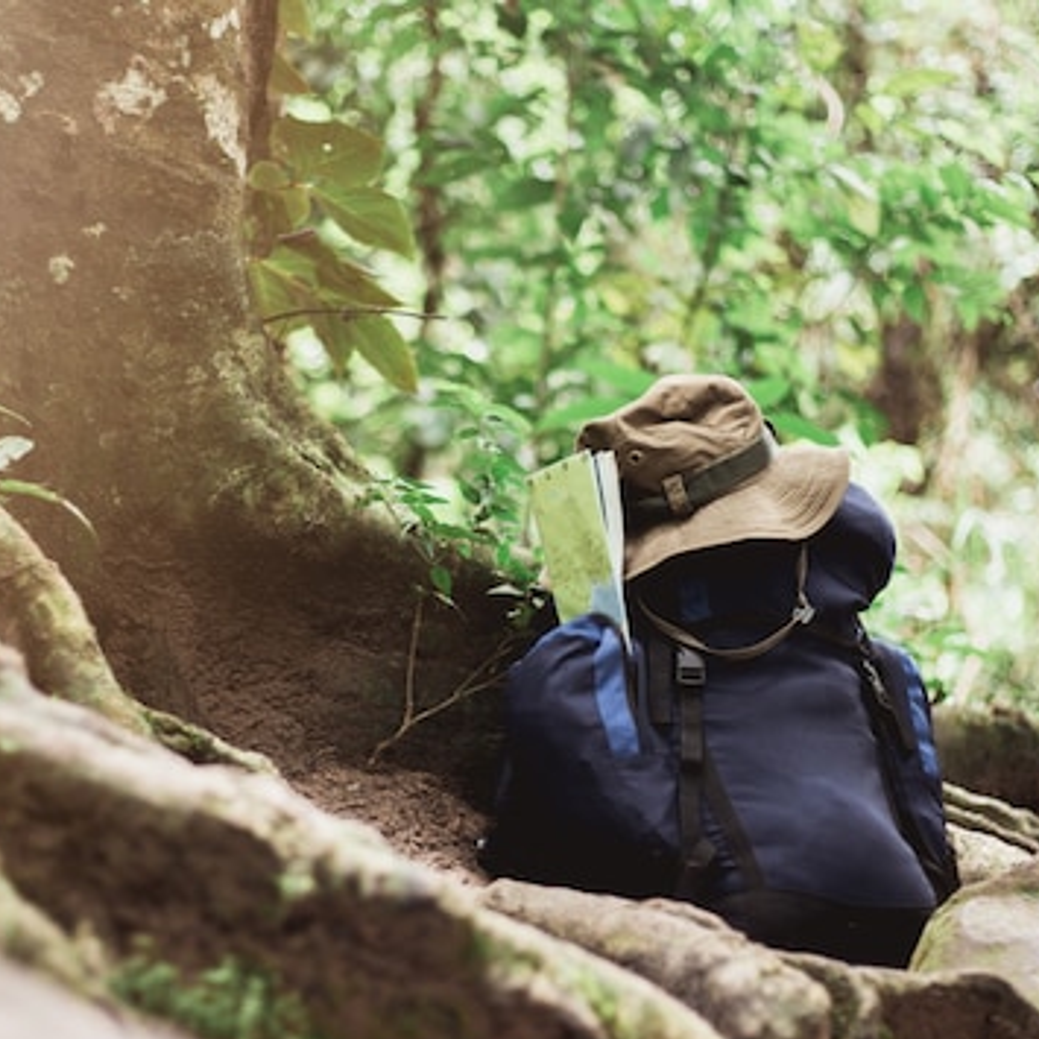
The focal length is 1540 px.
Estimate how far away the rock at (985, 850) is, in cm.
374.8
